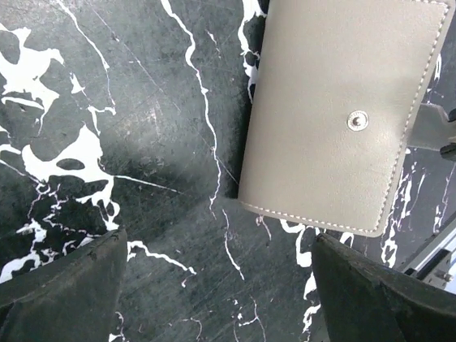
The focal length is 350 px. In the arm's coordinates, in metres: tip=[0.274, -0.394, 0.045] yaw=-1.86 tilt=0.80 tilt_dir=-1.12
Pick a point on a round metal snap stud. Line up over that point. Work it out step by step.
Round metal snap stud: pixel (357, 121)
Where the gripper would land: (182, 217)
Offset right in the picture ~ 0.059 m
Offset up in the picture ~ 0.048 m
Picture right, in the arm's axes = (cos(yaw), sin(yaw)) = (cos(-1.86), sin(-1.86)) = (-0.285, -0.958)
Picture up, in the arm's axes = (-sin(yaw), cos(yaw)) = (0.958, -0.285)
Move = offset right * picture right + offset up * picture up = 0.059 * (-0.285, -0.958) + 0.048 * (0.958, -0.285) = (0.029, -0.070) m
Target = tip + move = (0.274, -0.394) + (0.029, -0.070) = (0.303, -0.464) m
Length of the move = sqrt(0.029**2 + (-0.070)**2) = 0.076 m
Lined up before moving (within 0.02 m)? 0.076 >= 0.02, so no
